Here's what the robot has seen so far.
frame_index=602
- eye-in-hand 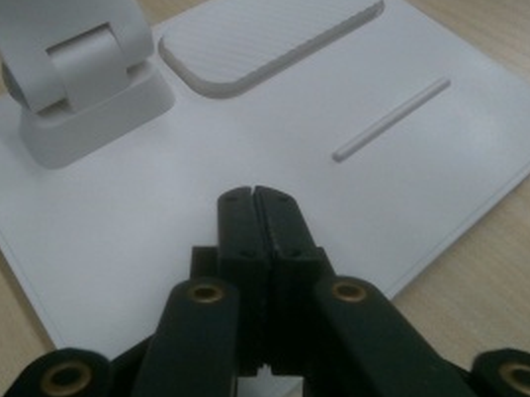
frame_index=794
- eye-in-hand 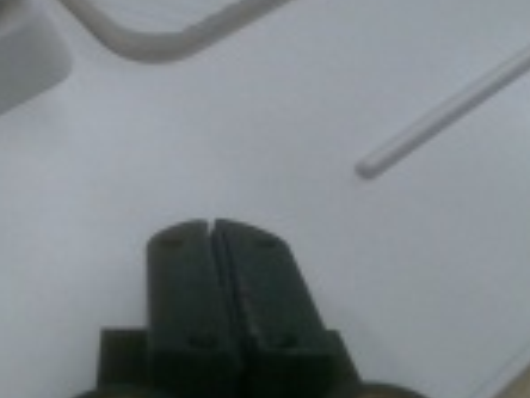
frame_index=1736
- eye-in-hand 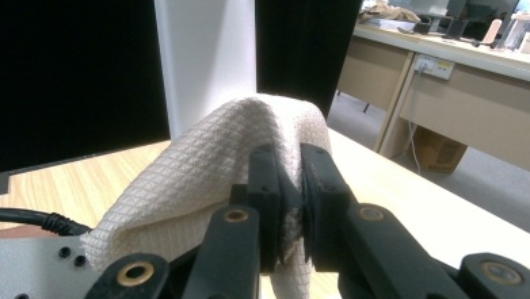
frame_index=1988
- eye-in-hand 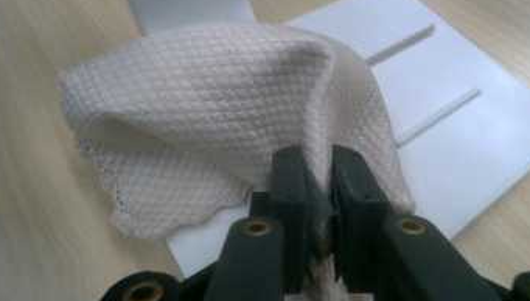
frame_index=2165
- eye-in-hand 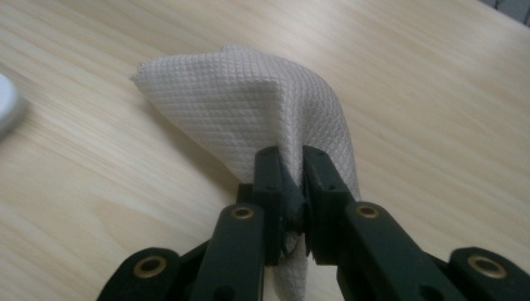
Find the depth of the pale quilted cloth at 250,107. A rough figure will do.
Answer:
10 cm
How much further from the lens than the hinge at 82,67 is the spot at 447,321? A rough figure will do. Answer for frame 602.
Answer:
2 cm
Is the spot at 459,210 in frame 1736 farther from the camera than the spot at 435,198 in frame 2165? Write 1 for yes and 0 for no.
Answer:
1
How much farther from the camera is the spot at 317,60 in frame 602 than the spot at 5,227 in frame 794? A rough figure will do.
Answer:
3 cm
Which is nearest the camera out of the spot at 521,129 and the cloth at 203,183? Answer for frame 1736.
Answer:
The cloth at 203,183
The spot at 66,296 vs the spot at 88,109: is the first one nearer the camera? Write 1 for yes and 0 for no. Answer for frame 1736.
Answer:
1
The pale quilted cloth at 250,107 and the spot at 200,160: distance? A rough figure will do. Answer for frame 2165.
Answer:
6 cm
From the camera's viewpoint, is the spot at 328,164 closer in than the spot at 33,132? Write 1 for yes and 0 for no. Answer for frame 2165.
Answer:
1
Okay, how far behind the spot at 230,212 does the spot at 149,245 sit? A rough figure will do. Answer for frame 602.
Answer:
2 cm
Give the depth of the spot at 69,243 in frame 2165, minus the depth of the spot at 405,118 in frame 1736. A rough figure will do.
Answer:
-157 cm
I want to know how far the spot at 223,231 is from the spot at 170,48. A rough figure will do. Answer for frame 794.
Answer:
5 cm
